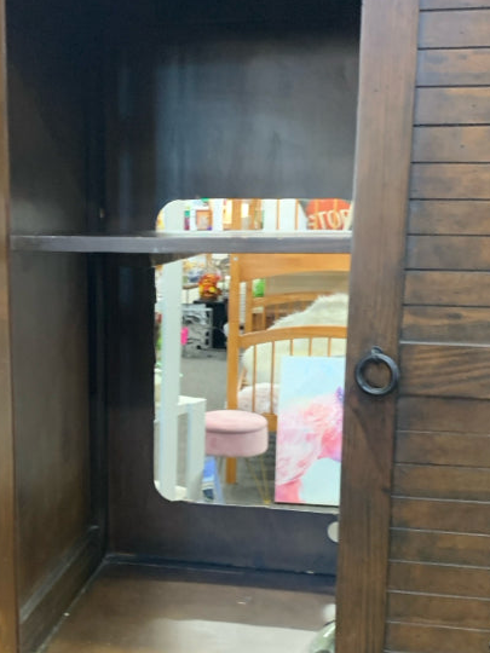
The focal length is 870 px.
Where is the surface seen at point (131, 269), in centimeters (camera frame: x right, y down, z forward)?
(-23, -11, 174)

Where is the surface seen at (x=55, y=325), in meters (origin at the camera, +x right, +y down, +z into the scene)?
(-0.34, 0.00, 1.56)

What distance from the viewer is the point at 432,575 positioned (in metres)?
1.15

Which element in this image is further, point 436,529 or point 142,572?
point 142,572

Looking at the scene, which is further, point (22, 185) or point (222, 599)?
point (222, 599)

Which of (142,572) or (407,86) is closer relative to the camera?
(407,86)

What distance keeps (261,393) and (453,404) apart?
64 centimetres

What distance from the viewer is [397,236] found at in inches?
43.6

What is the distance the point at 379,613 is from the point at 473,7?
76 cm

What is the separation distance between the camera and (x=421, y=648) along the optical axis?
1.15 m

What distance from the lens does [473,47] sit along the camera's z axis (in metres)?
1.09

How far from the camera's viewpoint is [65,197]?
159 centimetres

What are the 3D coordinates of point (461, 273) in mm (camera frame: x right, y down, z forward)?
(266, -63, 1112)

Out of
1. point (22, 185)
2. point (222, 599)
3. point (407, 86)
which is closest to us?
point (407, 86)

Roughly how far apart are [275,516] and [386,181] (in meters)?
0.86

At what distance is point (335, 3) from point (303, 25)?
0.25ft

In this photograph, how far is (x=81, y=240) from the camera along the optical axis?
125 centimetres

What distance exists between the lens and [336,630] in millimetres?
1158

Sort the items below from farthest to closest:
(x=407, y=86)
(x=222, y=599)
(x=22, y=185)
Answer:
(x=222, y=599)
(x=22, y=185)
(x=407, y=86)

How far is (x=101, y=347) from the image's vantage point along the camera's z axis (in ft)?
5.77

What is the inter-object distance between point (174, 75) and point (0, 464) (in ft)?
2.82

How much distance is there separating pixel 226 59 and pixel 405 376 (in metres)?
0.79

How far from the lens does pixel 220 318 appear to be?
5.70ft
